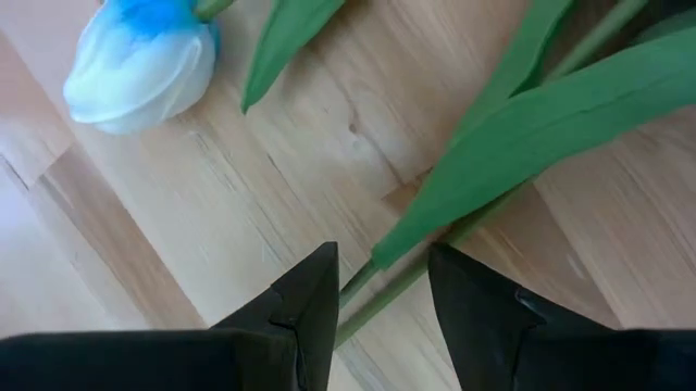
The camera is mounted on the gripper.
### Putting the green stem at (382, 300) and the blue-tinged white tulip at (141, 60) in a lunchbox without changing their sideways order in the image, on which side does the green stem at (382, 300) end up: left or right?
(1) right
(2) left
1

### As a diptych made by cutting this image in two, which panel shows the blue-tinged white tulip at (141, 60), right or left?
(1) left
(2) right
1

